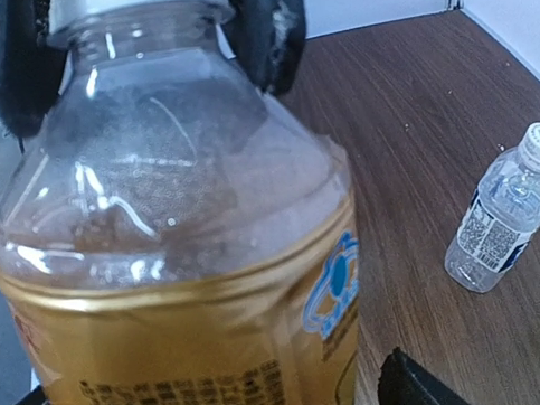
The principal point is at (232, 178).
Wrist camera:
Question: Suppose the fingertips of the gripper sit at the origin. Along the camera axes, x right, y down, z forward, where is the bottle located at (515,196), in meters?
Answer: 0.205, -0.041, 0.132

